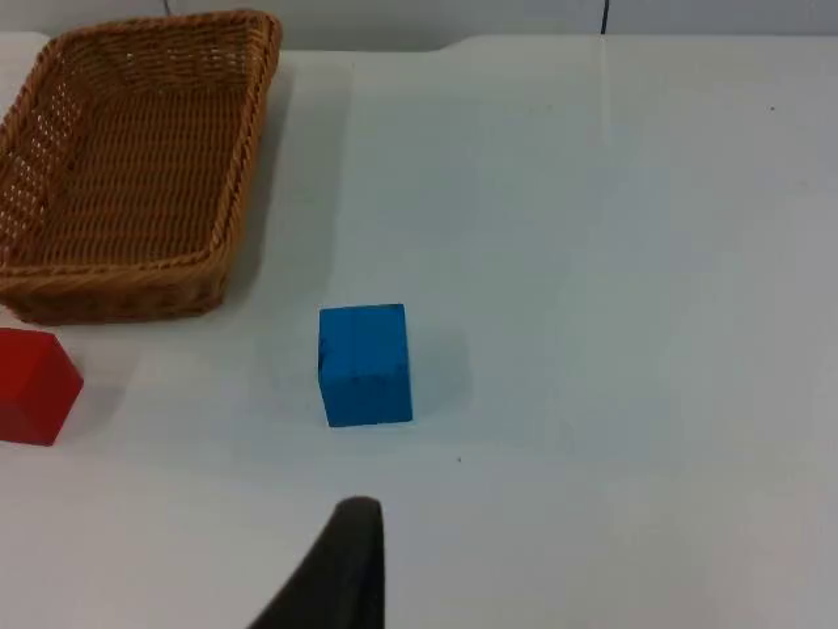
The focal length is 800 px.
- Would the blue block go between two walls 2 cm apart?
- No
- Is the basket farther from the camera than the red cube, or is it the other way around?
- The basket
